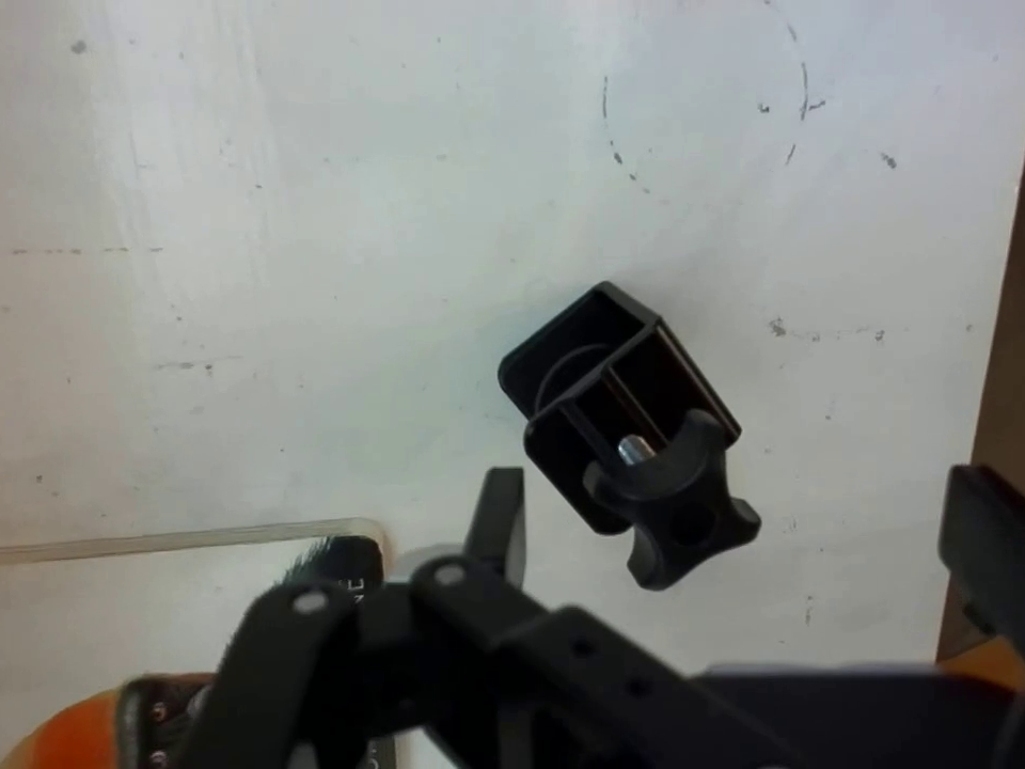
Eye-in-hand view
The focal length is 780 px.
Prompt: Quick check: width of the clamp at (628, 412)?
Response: roughly 5.4 centimeters

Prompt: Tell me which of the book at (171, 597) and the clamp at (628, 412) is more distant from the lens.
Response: the book

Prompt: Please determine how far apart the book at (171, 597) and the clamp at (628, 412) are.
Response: roughly 17.9 centimeters

